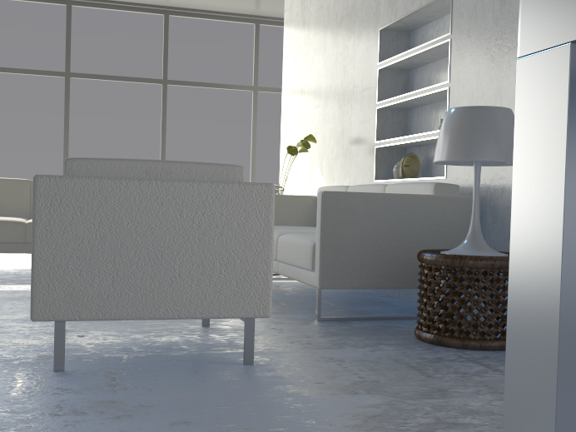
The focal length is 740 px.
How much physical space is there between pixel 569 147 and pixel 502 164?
2329mm

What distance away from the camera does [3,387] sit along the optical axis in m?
2.02

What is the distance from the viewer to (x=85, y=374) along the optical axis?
7.19 feet

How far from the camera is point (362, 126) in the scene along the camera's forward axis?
5004mm

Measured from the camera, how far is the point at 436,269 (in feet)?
9.39

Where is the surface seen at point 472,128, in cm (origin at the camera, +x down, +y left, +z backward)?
(-33, -70, -283)

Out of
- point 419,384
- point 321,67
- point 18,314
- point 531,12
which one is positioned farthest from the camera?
point 321,67

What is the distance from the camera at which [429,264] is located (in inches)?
114

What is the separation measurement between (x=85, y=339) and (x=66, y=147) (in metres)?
4.92

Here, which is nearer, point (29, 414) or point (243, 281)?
point (29, 414)

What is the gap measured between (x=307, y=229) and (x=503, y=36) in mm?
1720

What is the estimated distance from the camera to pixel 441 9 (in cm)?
426

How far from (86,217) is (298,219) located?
299 centimetres

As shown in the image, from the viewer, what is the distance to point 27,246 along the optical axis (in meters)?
4.82

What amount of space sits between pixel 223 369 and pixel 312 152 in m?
3.82

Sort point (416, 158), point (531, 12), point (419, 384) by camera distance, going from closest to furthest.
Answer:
point (531, 12)
point (419, 384)
point (416, 158)

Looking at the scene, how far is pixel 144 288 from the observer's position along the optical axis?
2276 millimetres

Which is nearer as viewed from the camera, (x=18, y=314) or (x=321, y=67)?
(x=18, y=314)

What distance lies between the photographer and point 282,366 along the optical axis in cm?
239

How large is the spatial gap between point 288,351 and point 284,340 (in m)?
0.21

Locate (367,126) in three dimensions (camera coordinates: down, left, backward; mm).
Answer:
(-592, -528, -4924)

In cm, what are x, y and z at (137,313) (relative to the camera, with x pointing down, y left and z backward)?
(30, 46, -227)

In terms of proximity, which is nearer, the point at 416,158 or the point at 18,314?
the point at 18,314
